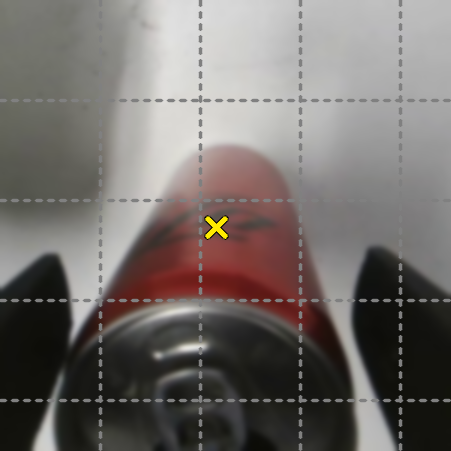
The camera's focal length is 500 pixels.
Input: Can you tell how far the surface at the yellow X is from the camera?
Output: Approx. 11.4 cm.
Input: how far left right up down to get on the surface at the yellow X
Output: Right: 0.1 cm and up: 1.8 cm.
